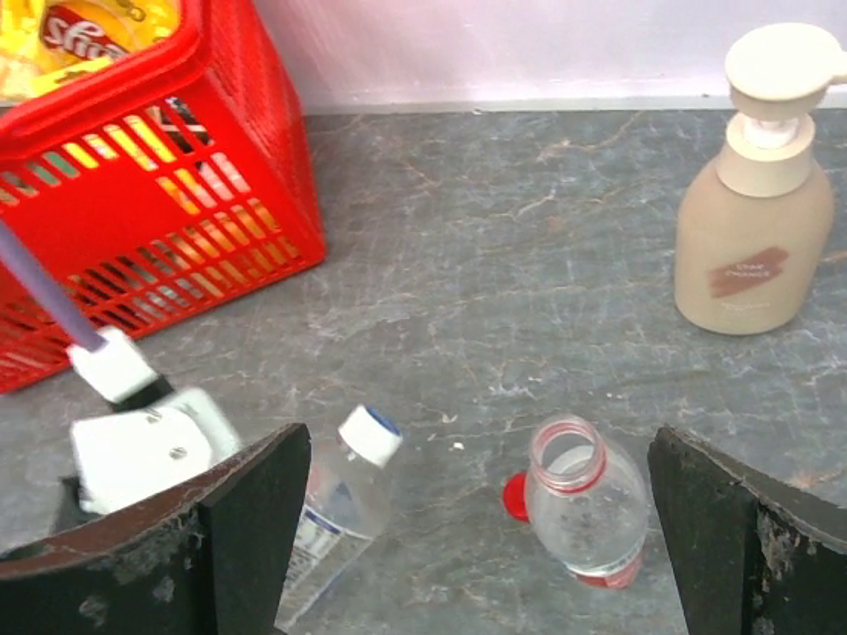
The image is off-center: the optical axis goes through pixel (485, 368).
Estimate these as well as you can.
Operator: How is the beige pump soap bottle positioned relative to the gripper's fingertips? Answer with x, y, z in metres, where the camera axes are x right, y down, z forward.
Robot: (0.148, -0.103, 0.170)
